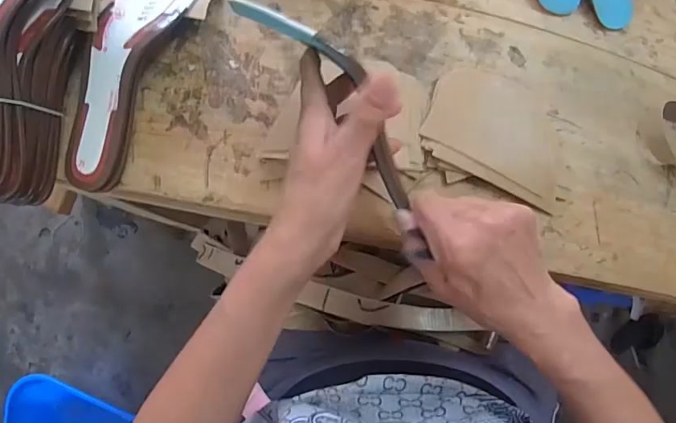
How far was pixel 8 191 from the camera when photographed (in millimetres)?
349

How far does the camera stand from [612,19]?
44.1cm

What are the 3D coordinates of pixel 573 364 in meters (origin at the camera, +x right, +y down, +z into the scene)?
(0.162, 0.103, 0.300)

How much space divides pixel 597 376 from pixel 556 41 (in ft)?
1.071

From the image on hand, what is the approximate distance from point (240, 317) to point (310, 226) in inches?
2.81

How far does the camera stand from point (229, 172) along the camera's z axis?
1.385 ft

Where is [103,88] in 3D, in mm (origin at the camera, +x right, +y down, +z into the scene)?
(-209, -113, 399)

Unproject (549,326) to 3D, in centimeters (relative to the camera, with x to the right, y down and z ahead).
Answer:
(14.1, 7.5, 30.1)

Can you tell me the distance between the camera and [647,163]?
43.2 centimetres

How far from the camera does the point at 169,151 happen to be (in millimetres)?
427

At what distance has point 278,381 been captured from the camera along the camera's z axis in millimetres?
455

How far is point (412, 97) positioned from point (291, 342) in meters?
0.267

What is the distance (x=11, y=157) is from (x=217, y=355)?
24.2cm

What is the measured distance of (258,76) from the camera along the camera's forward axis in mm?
438

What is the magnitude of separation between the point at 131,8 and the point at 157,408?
344 mm

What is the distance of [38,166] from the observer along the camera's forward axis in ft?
1.316

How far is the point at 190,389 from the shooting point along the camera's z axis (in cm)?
29.3
